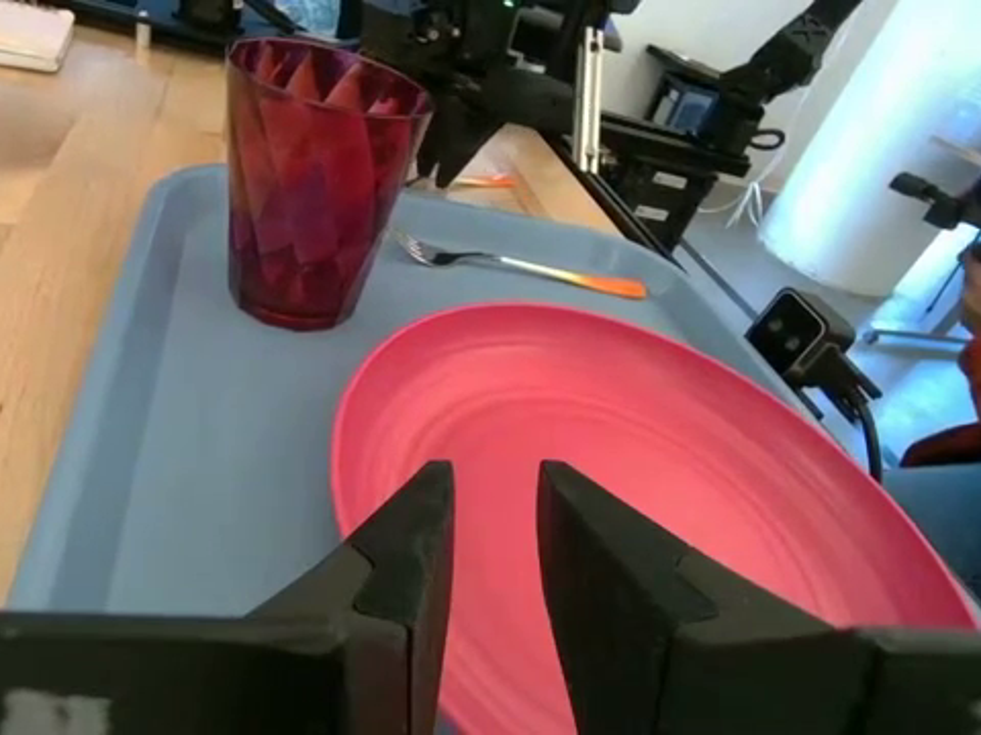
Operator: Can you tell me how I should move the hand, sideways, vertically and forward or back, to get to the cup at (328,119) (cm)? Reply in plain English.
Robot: 5.1 centimetres to the left, 6.1 centimetres up and 18.1 centimetres forward.
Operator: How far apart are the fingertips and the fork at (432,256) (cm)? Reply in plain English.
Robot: 33.6 centimetres in a straight line.
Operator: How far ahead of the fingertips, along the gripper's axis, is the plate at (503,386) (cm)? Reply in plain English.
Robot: Roughly 20.1 centimetres ahead of the tips.
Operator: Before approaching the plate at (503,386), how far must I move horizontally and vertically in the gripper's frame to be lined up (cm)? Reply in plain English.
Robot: Move the gripper 2.4 centimetres to the right and 5.9 centimetres down.
